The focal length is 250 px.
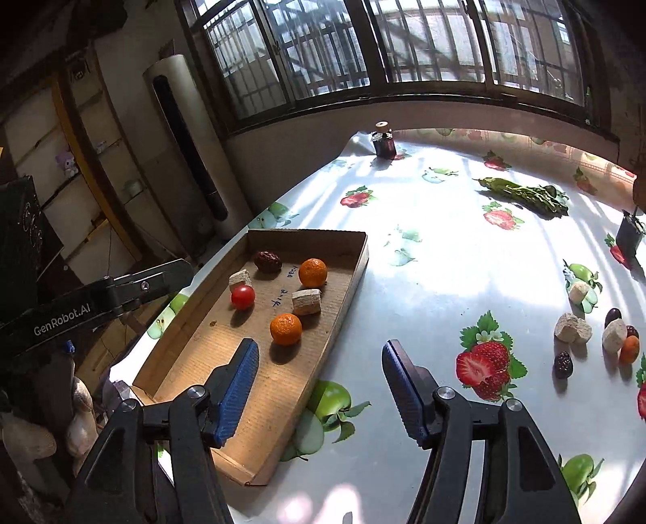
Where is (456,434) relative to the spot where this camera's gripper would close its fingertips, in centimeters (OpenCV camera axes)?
(4.0, 1.0, -7.4)

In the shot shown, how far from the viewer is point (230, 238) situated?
6.605 feet

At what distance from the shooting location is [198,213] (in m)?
1.871

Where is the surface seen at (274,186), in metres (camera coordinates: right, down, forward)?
(-0.358, -0.734, 1.861)

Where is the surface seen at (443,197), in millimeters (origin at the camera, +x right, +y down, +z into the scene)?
(220, -143, 382)

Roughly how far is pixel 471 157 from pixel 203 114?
183.1 centimetres

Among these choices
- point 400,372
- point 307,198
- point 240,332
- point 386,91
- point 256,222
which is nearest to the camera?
point 400,372

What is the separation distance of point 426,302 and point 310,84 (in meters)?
1.636

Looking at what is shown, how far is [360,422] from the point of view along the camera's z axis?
0.180 metres

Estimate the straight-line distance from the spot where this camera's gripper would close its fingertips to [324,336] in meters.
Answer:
0.126

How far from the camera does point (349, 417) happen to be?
0.186 m

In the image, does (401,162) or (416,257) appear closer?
(416,257)

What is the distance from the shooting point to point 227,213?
1.853 m

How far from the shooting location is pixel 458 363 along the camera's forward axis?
0.621 feet

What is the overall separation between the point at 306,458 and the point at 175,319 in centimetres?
23.5

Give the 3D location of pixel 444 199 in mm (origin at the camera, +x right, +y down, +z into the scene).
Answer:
(219, -138, 377)

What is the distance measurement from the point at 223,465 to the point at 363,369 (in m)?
0.154

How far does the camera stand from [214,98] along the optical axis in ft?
4.866

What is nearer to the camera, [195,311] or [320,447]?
[320,447]

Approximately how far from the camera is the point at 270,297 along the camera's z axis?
1.026 feet

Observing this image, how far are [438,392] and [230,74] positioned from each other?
2283 mm

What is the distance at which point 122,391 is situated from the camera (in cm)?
23.6

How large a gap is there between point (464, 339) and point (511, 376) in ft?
0.203

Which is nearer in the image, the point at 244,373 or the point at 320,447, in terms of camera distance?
the point at 244,373

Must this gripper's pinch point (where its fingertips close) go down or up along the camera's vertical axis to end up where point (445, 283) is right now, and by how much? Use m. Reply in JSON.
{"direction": "up", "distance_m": 0.030}

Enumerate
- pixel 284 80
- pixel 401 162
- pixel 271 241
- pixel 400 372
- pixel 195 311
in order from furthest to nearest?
pixel 284 80 → pixel 401 162 → pixel 271 241 → pixel 195 311 → pixel 400 372

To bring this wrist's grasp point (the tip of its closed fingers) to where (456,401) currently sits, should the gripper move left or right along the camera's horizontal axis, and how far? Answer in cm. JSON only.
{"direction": "right", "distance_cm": 4.7}
